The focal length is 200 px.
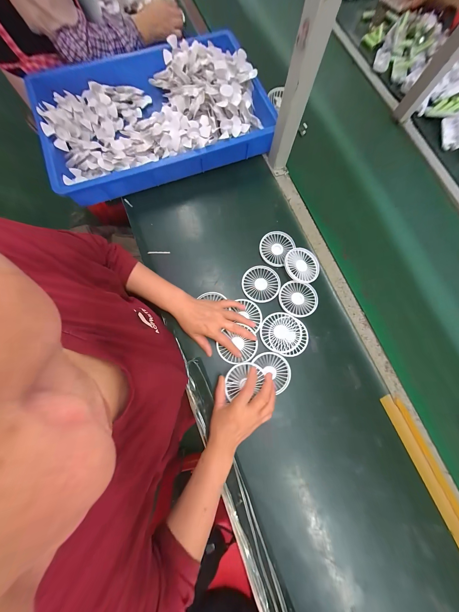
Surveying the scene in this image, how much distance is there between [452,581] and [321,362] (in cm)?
43.9

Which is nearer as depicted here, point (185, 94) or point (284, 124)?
point (284, 124)

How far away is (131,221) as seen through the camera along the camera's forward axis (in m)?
0.51

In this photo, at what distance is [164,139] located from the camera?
48.1cm

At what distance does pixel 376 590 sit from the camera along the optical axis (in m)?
0.36

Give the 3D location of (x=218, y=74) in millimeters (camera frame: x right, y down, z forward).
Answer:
(-27, -587, 498)

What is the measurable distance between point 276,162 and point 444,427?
2.644 feet

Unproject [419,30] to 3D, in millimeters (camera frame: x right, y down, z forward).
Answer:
(621, -900, 643)

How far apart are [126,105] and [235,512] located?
1035 mm

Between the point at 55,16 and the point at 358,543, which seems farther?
the point at 55,16

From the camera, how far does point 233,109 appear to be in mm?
481

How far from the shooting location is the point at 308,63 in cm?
34.6

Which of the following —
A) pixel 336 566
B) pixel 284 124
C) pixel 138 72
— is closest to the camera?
pixel 336 566

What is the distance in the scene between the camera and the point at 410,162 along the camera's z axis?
58.9 cm

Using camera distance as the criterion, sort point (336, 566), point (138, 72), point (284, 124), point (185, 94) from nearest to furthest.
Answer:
point (336, 566) < point (284, 124) < point (185, 94) < point (138, 72)

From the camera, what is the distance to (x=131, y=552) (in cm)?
19.6

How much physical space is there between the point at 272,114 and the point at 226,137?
17.7cm

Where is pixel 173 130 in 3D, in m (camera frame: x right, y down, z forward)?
(-0.133, -0.420, 0.472)

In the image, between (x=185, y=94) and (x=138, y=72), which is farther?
(x=138, y=72)

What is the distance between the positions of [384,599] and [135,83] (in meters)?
1.32

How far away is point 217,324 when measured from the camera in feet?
1.33

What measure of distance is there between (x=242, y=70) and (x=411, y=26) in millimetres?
661

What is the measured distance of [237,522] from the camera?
14.50 inches
